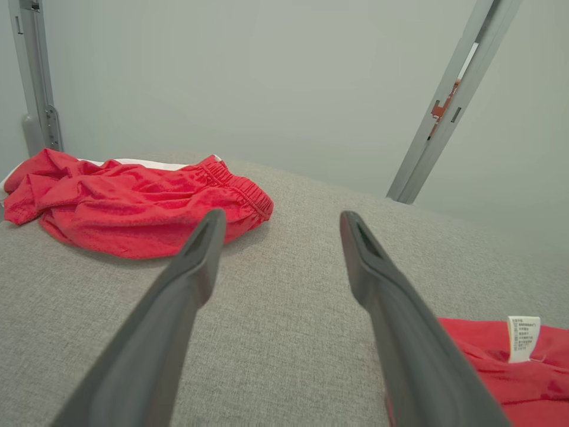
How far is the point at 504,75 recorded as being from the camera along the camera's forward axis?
601mm

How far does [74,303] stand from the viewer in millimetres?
200

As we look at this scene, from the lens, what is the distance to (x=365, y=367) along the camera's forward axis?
0.690ft

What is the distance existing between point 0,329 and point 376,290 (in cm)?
23.8

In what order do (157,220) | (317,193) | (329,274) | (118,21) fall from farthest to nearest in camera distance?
(118,21)
(317,193)
(329,274)
(157,220)

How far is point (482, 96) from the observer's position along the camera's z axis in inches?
24.80

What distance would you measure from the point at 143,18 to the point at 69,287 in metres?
0.685

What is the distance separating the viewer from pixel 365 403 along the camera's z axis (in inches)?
7.53

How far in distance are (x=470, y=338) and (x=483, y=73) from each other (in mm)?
610

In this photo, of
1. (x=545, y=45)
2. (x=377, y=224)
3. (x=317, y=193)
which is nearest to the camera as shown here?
(x=377, y=224)

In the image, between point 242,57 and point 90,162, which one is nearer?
point 90,162

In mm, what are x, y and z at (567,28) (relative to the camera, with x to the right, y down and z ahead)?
(558, -363, 544)

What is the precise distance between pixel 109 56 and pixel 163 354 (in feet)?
2.837

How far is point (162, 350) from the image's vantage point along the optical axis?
61mm

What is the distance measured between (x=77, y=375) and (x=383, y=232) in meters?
0.322

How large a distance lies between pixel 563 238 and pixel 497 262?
2.045 ft

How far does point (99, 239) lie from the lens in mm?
224

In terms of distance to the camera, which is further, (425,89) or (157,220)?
(425,89)

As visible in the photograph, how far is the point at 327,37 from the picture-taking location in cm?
61.1

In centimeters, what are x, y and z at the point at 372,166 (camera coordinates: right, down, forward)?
(22.4, -12.0, 74.4)

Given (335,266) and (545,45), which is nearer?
(335,266)

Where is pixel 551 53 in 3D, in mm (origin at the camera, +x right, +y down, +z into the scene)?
(542, -325, 568)

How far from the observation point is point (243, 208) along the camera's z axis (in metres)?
0.253
